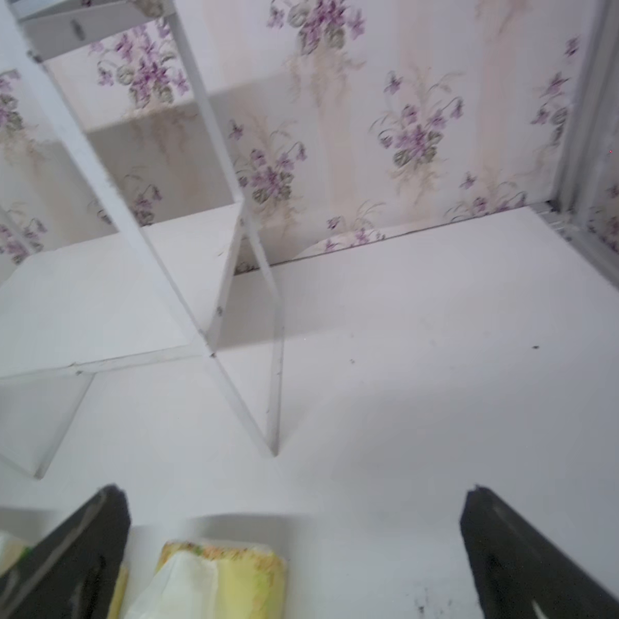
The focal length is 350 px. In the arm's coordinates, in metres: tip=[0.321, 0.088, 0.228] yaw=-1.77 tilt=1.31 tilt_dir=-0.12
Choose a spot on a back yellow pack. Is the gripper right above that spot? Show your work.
Back yellow pack: at (223, 579)
Spot straight below the gripper: below the picture
Offset right in the picture ≈ -0.096 m
Offset up in the picture ≈ 0.025 m
Picture right, in the arm's axes = (cos(yaw), sin(yaw)) = (cos(-1.77), sin(-1.77)) = (-0.198, -0.980)
Picture up, in the arm's axes = (-sin(yaw), cos(yaw)) = (0.980, -0.198)
Move = offset right · picture right + offset up · picture up = -0.096 · (-0.198, -0.980) + 0.025 · (0.980, -0.198) = (0.044, 0.089) m
Target = tip + move = (0.321, 0.088) + (0.044, 0.089) = (0.365, 0.177) m
Length of the move = √(0.044² + 0.089²) = 0.099 m
Lined up (within 0.02 m)? 0.099 ≥ 0.02, so no
